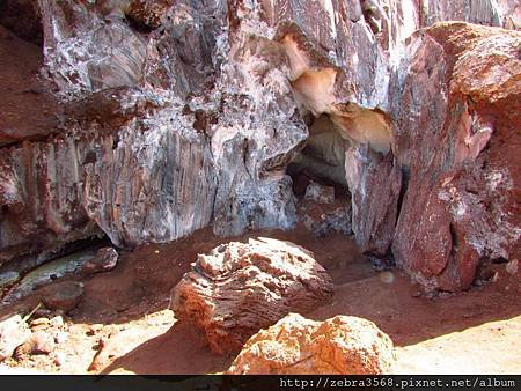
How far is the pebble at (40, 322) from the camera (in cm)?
702.3
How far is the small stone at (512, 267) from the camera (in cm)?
557.4
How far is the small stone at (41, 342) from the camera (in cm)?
652.0
